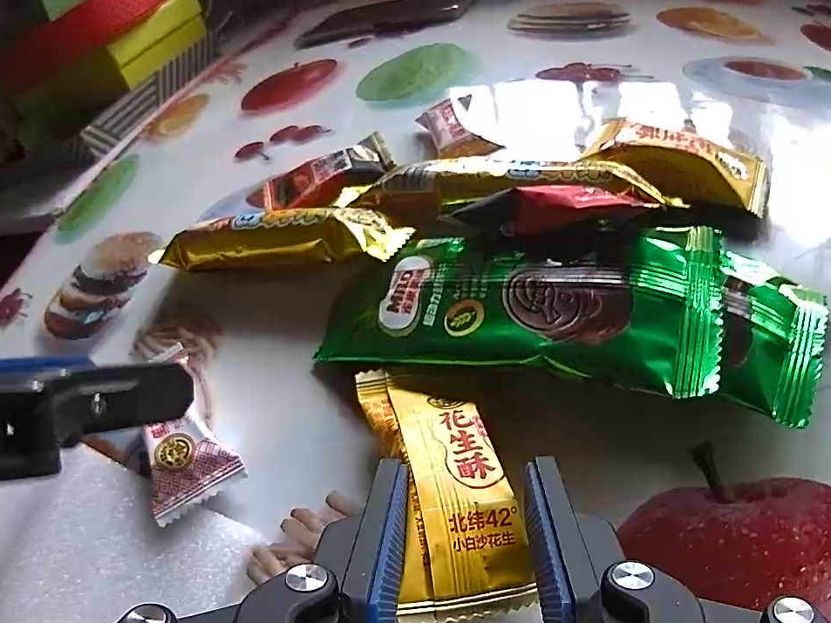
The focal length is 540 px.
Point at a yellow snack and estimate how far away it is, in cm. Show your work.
Position in the image: (281, 239)
Edges: (285, 209), (287, 267)
Apparent size = √((287 - 285)² + (267 - 209)²) = 58 px
Physical size ≈ 2.3 cm
Depth = focal length × physical size / apparent size = 540 × 2.3 / 58 = 21.4 cm
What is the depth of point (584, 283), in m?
0.14
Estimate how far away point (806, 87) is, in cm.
23.7
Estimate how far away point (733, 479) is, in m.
0.13
